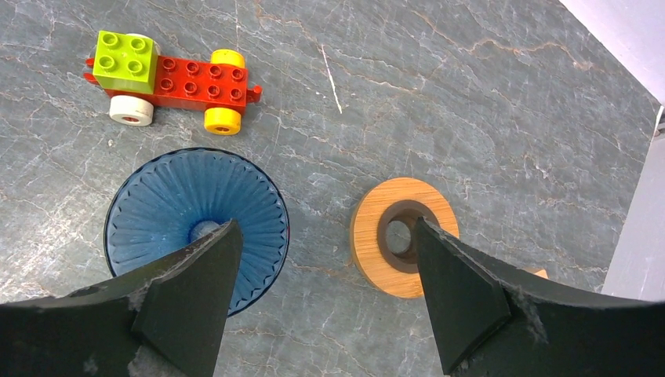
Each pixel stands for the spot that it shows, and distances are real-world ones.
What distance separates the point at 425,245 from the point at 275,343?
0.178 m

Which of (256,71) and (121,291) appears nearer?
(121,291)

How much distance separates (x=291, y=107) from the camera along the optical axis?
0.297 metres

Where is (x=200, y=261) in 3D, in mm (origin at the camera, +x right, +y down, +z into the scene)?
(-39, 22, 101)

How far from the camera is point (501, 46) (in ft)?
1.274

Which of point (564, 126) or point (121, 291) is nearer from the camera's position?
point (121, 291)

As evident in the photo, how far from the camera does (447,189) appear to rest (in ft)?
1.087

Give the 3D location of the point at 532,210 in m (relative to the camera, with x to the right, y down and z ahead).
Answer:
(0.216, 0.022, 0.360)

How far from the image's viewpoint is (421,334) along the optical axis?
0.297 m

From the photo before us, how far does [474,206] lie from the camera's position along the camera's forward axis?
33.8 centimetres

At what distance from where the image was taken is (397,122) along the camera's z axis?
0.328 metres

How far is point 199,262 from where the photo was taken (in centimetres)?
10.1

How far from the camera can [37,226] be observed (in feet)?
0.744

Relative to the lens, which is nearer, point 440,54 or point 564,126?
point 440,54

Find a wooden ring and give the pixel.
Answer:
(368, 228)

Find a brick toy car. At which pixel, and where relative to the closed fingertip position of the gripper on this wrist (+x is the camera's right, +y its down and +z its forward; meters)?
(176, 78), offset (-0.110, -0.097, 0.094)

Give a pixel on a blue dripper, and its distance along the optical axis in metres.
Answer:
(196, 213), 0.240 metres

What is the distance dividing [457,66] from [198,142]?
27.7 cm

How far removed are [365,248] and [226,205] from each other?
11.2cm

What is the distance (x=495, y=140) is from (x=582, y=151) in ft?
0.424
